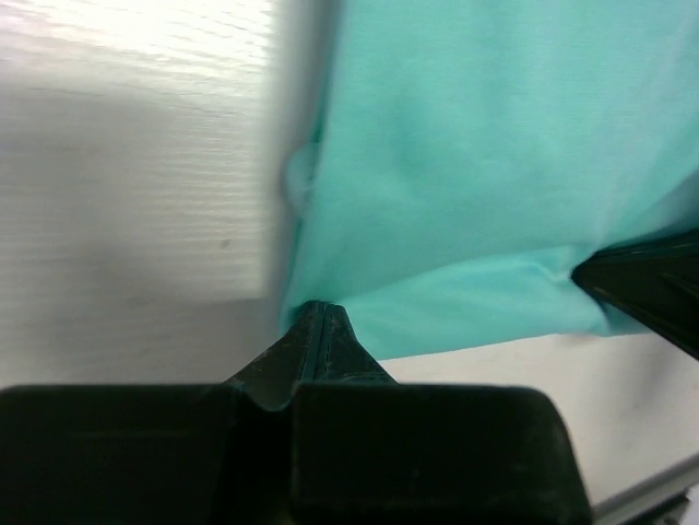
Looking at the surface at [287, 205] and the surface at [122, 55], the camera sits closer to the surface at [122, 55].
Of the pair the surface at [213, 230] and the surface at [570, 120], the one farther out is the surface at [570, 120].
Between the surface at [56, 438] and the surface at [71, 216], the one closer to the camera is the surface at [56, 438].
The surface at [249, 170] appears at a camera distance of 13.1cm.
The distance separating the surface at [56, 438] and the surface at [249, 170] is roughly 10.8cm.
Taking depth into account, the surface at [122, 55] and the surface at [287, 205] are 6.1cm apart.
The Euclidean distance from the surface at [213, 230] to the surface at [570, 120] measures 14.2cm.
